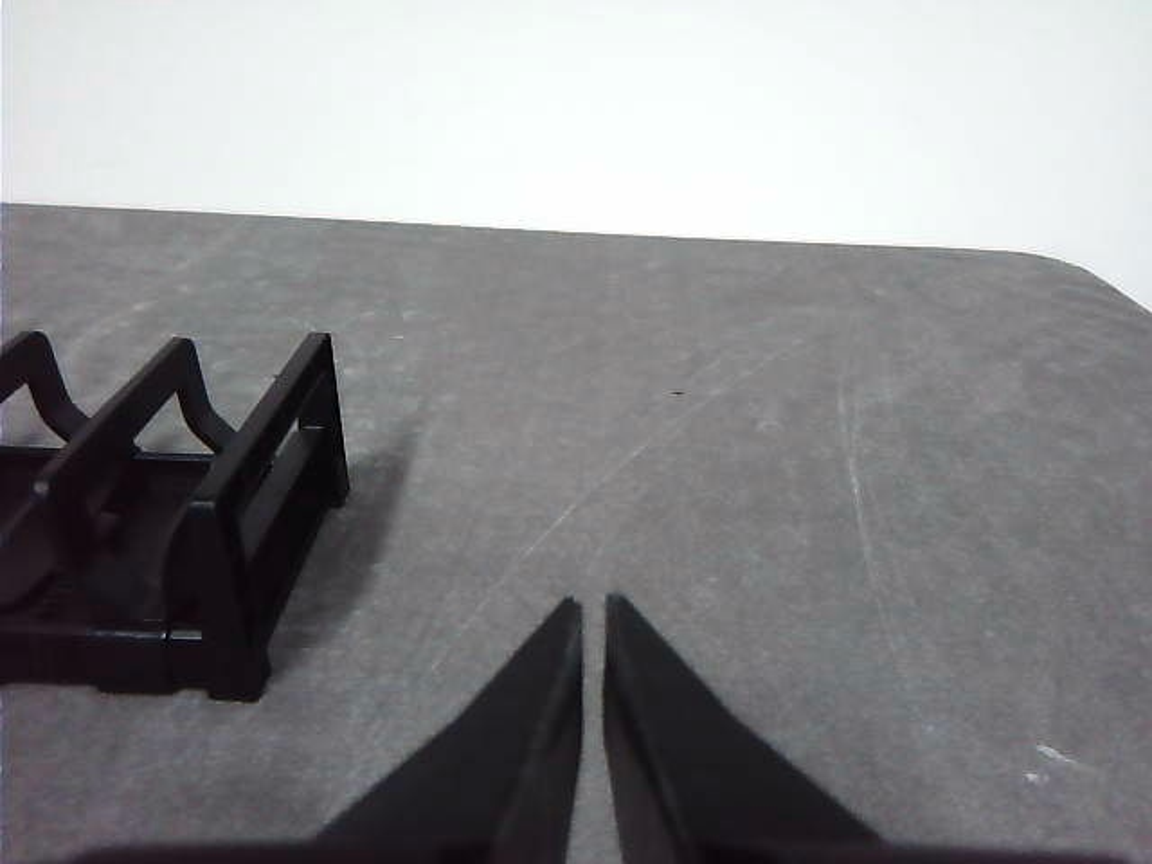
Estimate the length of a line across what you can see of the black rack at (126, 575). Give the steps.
Actual span ≈ 13.1 cm
Opposite edges: (174, 339), (174, 690)
Span in pixels = 690 - 339 = 351 px
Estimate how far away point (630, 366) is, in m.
0.490
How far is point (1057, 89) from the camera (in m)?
0.654
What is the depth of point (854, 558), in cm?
34.3
